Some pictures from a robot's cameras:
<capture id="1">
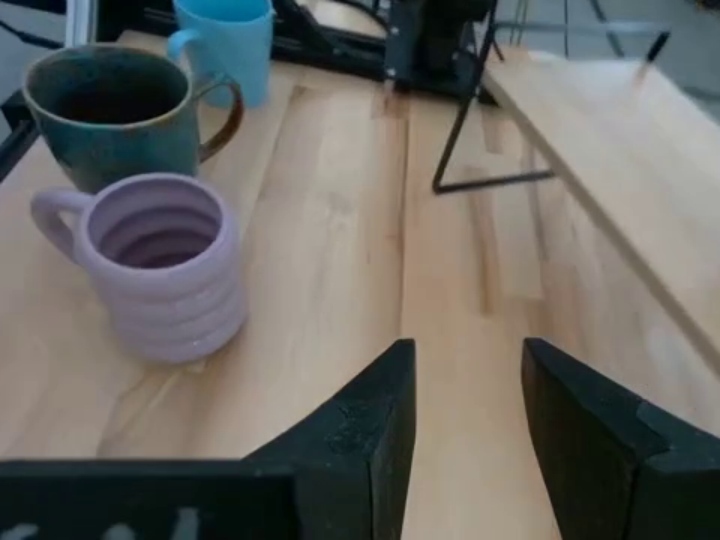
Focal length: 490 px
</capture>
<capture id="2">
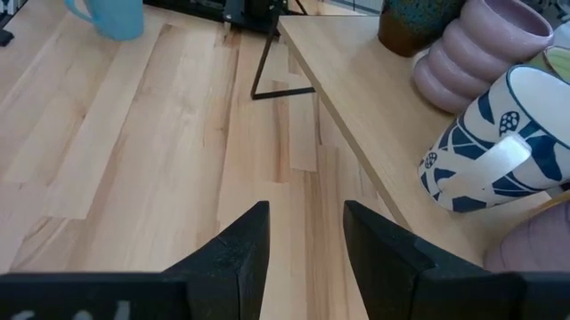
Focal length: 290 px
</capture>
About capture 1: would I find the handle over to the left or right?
Left
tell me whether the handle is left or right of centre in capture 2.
Right
